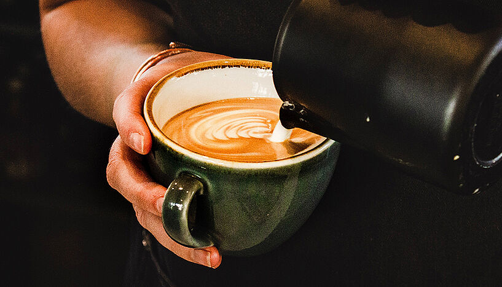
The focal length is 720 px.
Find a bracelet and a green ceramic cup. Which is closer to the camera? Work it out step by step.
Bracelet: pixel (161, 56), depth ≈ 50.0 cm
Green ceramic cup: pixel (230, 184), depth ≈ 34.5 cm
Comparison: 34.5 < 50.0
Closer to the camera: green ceramic cup
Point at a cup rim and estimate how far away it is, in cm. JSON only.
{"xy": [206, 158], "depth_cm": 34.3}
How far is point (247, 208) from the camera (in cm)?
35.2
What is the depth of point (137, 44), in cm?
58.8
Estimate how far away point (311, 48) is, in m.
0.293
